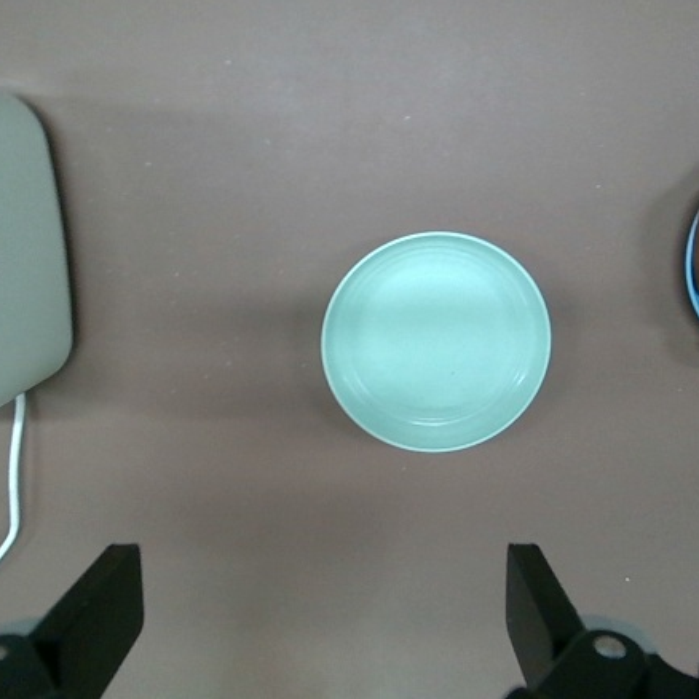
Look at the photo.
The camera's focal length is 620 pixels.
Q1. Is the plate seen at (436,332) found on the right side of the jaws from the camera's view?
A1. Yep

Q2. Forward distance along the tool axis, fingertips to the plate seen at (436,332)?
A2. 396 mm

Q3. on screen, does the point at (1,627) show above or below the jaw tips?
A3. Below

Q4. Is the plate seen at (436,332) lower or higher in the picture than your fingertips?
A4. Higher

